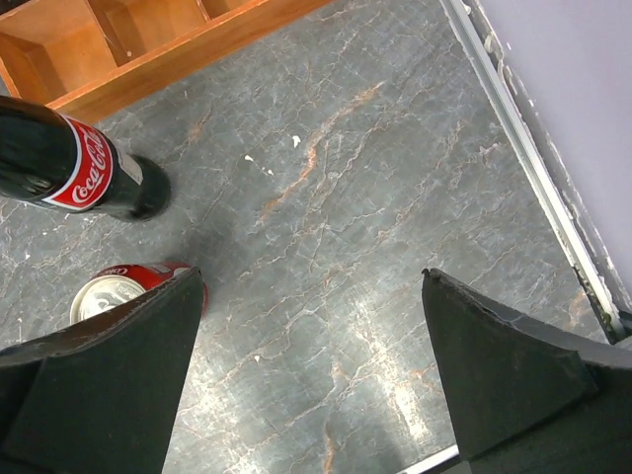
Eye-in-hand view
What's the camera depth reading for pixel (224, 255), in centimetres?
about 35.8 cm

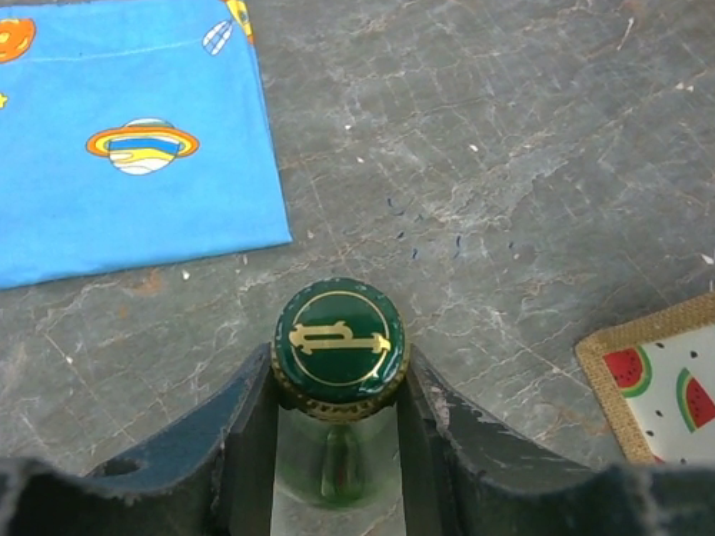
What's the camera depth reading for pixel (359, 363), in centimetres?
about 10.2 cm

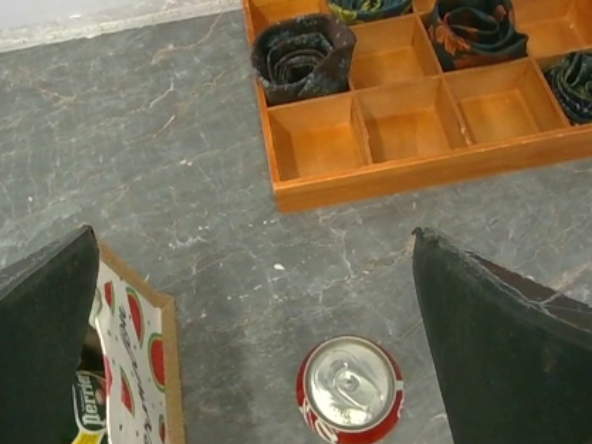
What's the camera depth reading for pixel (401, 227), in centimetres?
about 50.0 cm

